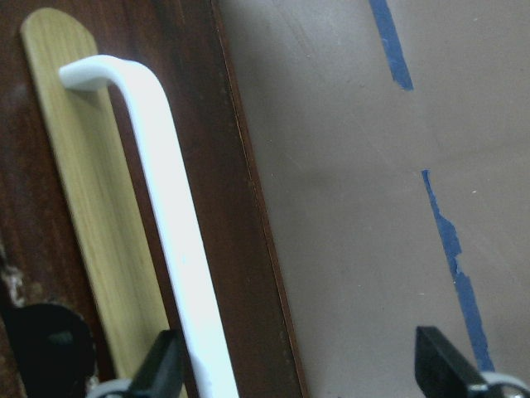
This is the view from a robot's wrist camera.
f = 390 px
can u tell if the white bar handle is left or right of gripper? Left
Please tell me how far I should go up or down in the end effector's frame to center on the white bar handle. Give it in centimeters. Up: 10.5 cm
